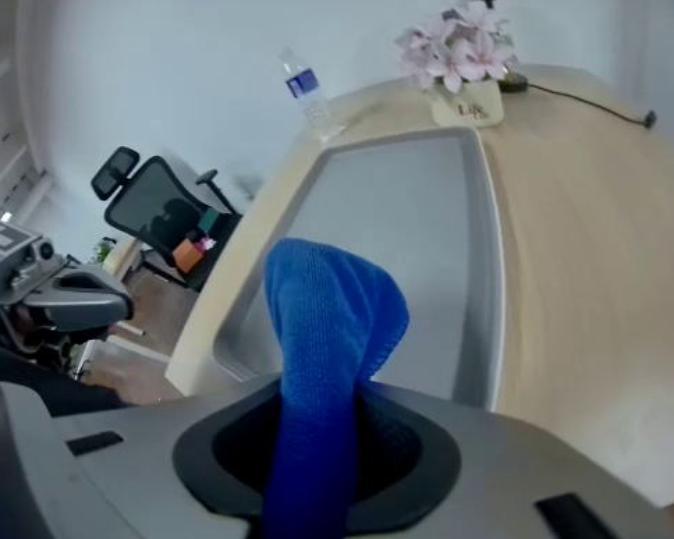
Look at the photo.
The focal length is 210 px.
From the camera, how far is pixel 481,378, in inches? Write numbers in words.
Five inches
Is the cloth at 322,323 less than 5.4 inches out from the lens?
Yes
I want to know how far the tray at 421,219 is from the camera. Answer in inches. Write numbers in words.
Eight inches
